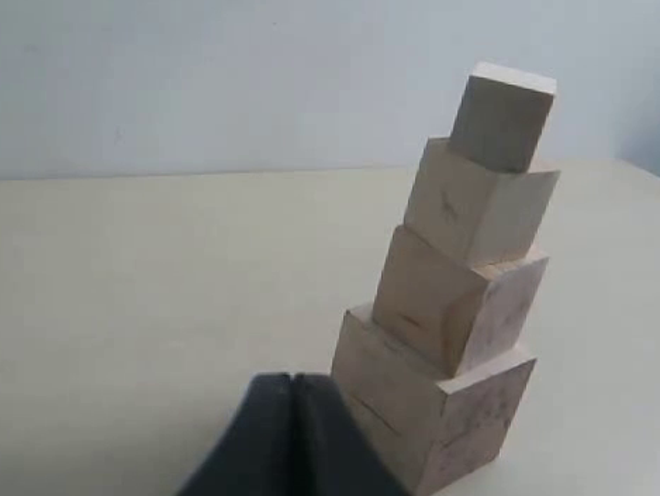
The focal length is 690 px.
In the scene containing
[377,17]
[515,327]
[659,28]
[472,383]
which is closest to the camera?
[472,383]

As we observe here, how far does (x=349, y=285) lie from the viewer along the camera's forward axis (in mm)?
597

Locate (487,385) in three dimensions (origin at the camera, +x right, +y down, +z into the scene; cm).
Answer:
(8.3, 7.3, 37.5)

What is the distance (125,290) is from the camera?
524mm

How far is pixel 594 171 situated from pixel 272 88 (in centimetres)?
53.1

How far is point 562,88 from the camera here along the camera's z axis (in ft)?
3.236

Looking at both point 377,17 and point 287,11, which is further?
point 377,17

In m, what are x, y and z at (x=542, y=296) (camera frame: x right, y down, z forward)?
(0.191, 0.044, 0.641)

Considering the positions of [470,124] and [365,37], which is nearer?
[470,124]

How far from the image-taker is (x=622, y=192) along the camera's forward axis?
970 millimetres

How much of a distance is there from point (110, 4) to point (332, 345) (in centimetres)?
38.2

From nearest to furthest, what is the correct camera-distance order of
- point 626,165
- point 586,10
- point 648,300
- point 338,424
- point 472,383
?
point 338,424, point 472,383, point 648,300, point 586,10, point 626,165

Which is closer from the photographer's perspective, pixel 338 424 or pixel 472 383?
pixel 338 424

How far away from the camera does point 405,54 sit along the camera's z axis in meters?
0.825

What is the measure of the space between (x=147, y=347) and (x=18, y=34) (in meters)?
0.333

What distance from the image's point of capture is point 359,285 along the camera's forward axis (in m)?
0.600

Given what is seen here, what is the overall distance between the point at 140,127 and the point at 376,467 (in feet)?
2.200

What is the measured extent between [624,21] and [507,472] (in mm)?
766

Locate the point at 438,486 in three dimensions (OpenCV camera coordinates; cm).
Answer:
(6.0, 13.3, 39.4)

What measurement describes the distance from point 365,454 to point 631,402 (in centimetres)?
48.2

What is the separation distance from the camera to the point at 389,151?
89.1cm

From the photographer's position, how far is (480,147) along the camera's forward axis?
33.3 centimetres

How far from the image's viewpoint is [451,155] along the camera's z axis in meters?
0.342
